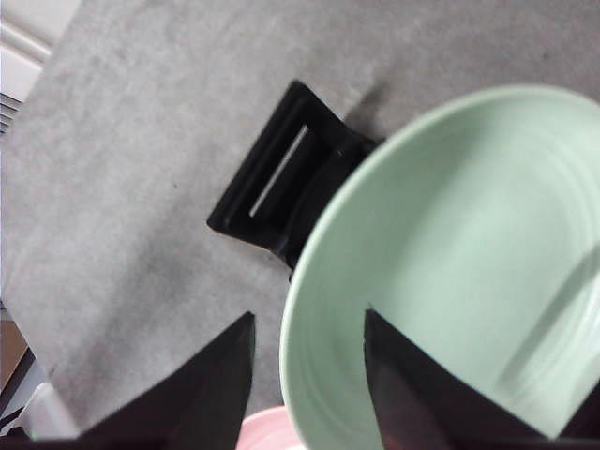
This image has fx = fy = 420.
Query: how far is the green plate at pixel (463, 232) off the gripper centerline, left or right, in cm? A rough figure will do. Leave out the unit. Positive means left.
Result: -8
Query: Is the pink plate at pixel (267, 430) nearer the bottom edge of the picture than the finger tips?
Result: yes
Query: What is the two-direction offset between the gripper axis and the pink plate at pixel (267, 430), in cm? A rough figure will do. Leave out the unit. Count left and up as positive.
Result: (+3, -18)
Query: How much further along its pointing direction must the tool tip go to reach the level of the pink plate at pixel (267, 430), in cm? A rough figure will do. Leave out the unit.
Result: 13
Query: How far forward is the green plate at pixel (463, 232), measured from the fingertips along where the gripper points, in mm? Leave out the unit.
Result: 87
